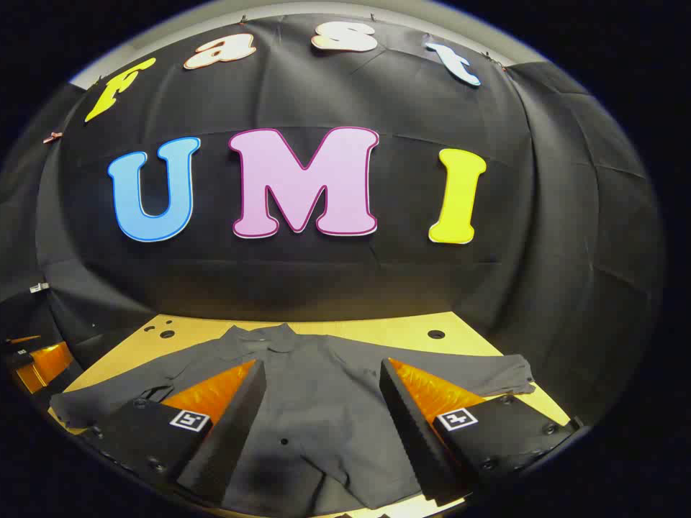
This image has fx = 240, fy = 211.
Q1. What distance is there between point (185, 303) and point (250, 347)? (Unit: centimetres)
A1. roughly 29.3 centimetres

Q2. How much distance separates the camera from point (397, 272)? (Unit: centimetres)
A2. About 69.9 centimetres.

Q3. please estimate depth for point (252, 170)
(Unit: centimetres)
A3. Close to 50.5 centimetres.

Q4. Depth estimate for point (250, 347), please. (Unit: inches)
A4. Close to 22.0 inches.

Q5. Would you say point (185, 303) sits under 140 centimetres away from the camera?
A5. yes

